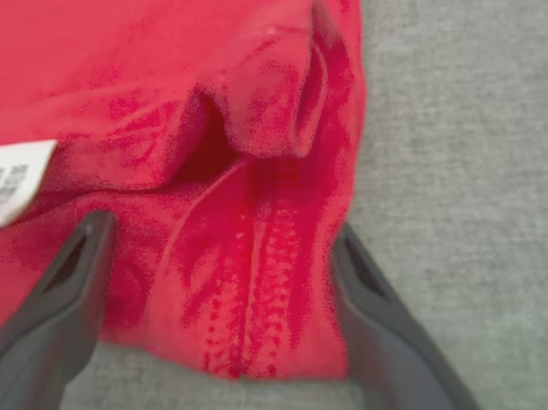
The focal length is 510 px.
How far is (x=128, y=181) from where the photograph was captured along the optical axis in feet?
0.342

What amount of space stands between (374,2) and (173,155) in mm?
71

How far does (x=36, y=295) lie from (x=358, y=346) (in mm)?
53

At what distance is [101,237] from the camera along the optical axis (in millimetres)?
94

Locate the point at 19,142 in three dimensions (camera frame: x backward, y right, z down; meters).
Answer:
(-0.104, -0.056, -0.014)

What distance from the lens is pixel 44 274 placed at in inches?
3.29

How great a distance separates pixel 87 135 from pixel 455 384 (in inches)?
3.24

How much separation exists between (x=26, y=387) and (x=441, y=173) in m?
0.084

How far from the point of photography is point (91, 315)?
0.084 meters

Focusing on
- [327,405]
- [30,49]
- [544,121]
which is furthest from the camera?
[30,49]

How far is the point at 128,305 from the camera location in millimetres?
100

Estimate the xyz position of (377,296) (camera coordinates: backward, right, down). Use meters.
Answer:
(-0.085, 0.017, 0.015)

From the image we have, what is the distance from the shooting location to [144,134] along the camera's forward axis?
0.339ft

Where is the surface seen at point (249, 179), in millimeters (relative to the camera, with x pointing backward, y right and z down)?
(-104, -5, -5)

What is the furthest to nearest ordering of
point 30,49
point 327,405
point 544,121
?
point 30,49 > point 544,121 > point 327,405

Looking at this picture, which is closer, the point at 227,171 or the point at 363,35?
the point at 227,171

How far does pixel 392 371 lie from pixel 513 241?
1.55 inches

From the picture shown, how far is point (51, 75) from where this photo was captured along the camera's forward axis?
0.132m

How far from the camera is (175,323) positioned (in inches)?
3.69

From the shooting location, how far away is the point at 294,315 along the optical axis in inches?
3.70

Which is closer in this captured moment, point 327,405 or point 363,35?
point 327,405

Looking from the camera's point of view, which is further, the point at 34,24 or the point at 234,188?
the point at 34,24
